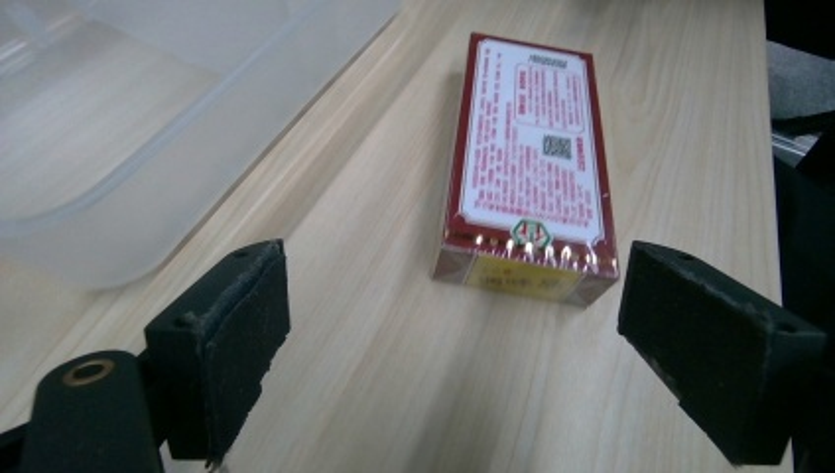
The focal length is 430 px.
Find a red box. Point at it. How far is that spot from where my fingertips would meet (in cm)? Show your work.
Where the fingertips would meet: pixel (454, 265), depth ≈ 11.4 cm
Red box: pixel (528, 168), depth ≈ 15.7 cm
Forward = object depth − fingertip depth = 15.7 − 11.4 = 4.3 cm
Right of the fingertips ≈ 3.1 cm
Down from the fingertips ≈ -3.3 cm
Distance = √(forward² + right² + down²) = √(4.3² + 3.1² + (-3.3)²) = 6.2 cm
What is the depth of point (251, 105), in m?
0.144
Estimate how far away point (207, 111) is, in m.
0.124
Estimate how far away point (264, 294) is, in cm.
7.9
